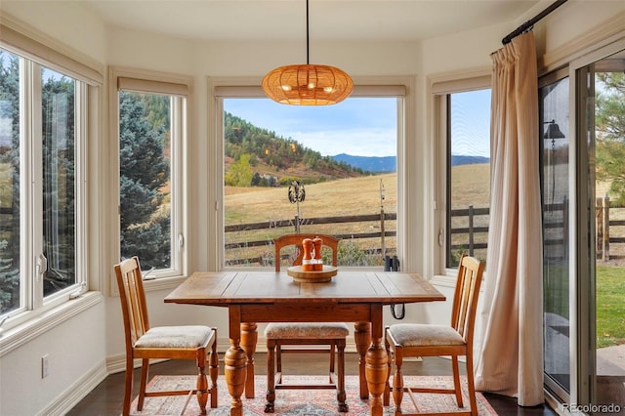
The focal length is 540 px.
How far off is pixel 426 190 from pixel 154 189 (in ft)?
6.91

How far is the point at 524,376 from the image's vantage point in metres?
3.21

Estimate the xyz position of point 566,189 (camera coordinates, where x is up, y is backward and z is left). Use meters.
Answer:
(0.10, -3.14, -1.47)

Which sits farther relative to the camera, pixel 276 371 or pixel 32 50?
pixel 276 371

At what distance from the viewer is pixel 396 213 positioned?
4453 millimetres

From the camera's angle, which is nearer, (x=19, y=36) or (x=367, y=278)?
(x=19, y=36)

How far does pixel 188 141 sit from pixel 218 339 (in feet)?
5.20

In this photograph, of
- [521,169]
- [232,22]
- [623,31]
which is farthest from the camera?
[232,22]

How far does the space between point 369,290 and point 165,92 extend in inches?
89.9

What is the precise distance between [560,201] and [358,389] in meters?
1.70

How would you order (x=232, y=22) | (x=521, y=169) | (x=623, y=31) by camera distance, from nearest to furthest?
1. (x=623, y=31)
2. (x=521, y=169)
3. (x=232, y=22)

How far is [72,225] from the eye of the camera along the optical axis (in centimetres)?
359

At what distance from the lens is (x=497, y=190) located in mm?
3504

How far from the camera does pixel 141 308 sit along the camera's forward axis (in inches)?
123

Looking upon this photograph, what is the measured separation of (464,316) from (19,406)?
2.35m

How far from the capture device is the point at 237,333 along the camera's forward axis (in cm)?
282

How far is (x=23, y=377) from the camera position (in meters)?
2.74

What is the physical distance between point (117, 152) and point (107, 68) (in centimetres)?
59

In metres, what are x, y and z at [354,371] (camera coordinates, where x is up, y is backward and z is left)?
(-1.17, -3.90, -0.30)

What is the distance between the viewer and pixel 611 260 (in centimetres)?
269

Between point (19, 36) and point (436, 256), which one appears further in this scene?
point (436, 256)

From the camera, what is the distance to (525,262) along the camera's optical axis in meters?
3.20

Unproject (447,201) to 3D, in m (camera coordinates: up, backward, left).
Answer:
(0.05, -4.24, -1.05)
